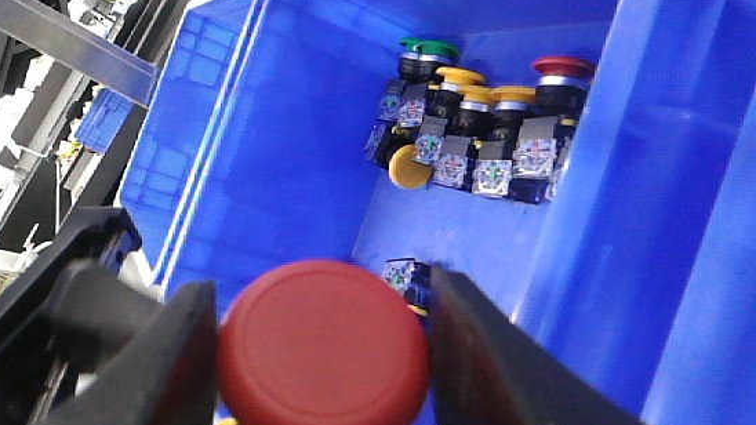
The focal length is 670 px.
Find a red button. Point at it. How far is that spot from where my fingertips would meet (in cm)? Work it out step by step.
Where the fingertips would meet: pixel (323, 327), depth ≈ 11.7 cm
Red button: pixel (322, 362), depth ≈ 10.7 cm
Forward = object depth - fingertip depth = 10.7 - 11.7 = -1.0 cm
Right of the fingertips ≈ 0.0 cm
Down from the fingertips ≈ 0.2 cm
Straight-line distance = √(forward² + right² + down²) = √((-1.0)² + 0.0² + 0.2²) = 1.0 cm
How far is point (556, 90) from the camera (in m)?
0.381
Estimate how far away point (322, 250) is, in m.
0.581
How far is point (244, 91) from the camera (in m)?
0.556
